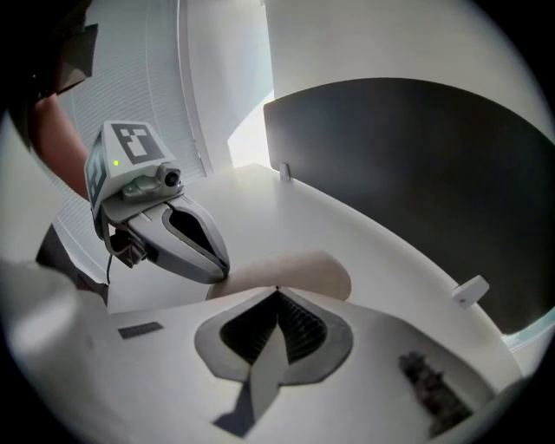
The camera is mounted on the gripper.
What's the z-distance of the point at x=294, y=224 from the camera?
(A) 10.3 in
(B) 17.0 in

(A)

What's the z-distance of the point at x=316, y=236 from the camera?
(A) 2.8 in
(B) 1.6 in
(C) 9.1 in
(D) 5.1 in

(C)

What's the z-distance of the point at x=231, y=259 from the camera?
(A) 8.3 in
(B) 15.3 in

(A)

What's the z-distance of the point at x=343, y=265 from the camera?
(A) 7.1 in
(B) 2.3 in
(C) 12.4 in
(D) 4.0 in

(A)

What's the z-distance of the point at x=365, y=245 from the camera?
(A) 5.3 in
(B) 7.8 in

(B)

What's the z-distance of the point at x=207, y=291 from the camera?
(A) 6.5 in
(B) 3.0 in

(A)

